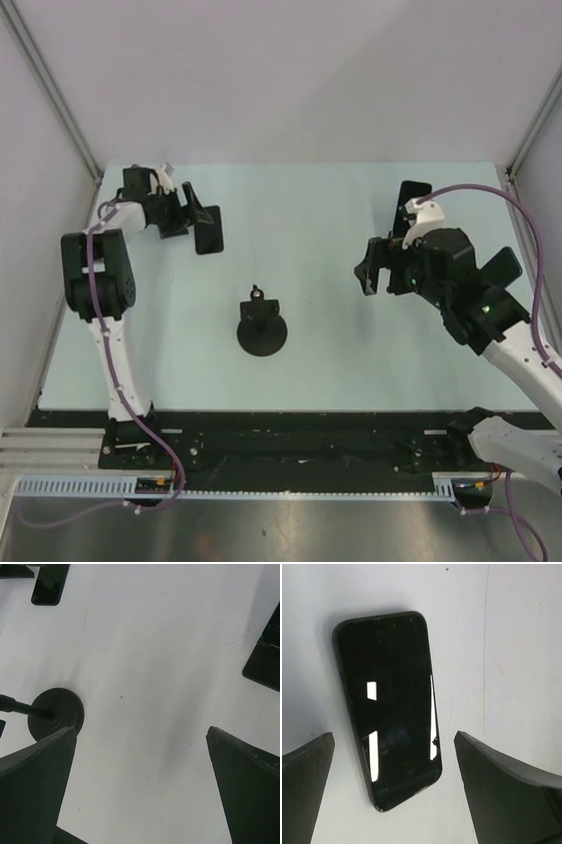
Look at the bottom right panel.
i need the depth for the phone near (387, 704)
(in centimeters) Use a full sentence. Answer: From the lens, the phone near (387, 704) is about 16.9 centimeters away.
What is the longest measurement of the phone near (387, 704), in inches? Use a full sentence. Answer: Based on the photo, the length of the phone near (387, 704) is estimated at 5.8 inches.
